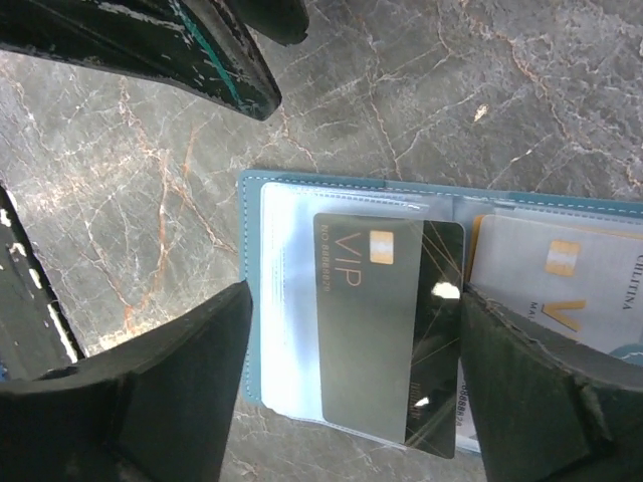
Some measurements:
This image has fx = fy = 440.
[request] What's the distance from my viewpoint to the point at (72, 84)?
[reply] 19.9 cm.
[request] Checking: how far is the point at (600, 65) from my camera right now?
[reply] 12.5 cm.
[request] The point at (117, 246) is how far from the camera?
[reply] 21.2 cm.
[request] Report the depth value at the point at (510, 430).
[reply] 9.2 cm.
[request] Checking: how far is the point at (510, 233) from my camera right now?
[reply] 13.4 cm.
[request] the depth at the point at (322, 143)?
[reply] 16.3 cm.
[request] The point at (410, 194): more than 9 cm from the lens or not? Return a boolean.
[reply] True
